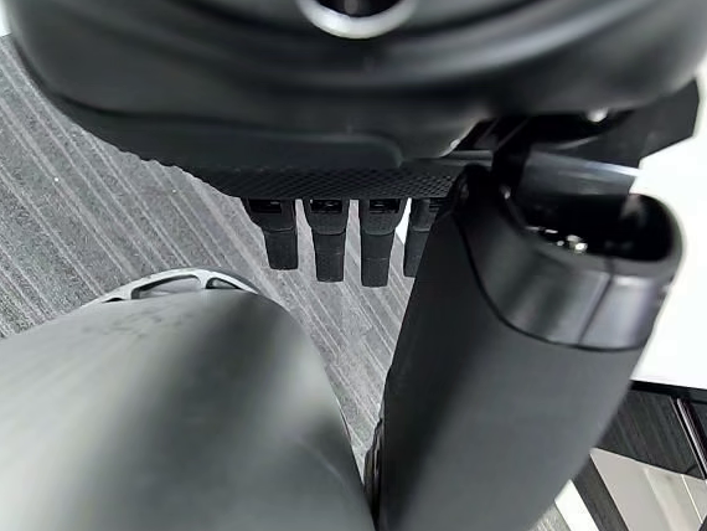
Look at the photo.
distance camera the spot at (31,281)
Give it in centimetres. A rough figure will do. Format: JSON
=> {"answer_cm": 45}
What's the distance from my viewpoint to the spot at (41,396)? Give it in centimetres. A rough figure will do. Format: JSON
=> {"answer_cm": 8}
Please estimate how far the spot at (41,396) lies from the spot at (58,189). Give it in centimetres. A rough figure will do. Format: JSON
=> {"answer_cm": 51}
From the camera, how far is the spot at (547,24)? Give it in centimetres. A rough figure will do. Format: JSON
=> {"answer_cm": 4}
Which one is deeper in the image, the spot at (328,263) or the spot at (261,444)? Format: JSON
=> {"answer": "spot at (328,263)"}
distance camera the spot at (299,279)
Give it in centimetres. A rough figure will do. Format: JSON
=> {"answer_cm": 60}
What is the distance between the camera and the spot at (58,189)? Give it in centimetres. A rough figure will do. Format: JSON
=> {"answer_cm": 48}
